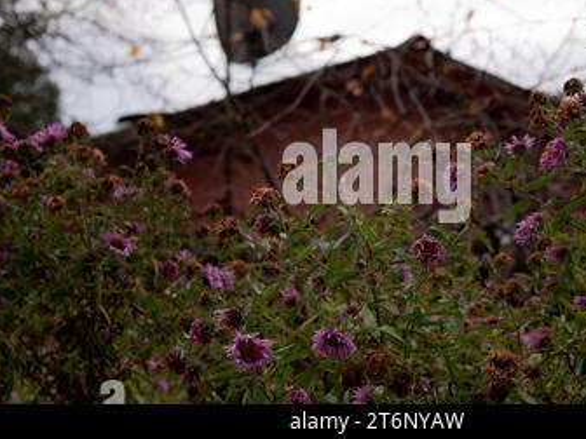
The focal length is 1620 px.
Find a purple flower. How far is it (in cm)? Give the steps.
Pixel: (250, 352)
Endpoints: (227, 349), (272, 356)
Apparent span = √((272 - 227)² + (356 - 349)²) = 46 px
True span ≈ 3.8 cm
Distance from the camera = focal length × true span / apparent span = 1620 × 3.8 / 46 = 133.8 cm
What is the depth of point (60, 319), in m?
1.665
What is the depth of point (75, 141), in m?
1.680
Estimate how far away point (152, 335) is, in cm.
166.3
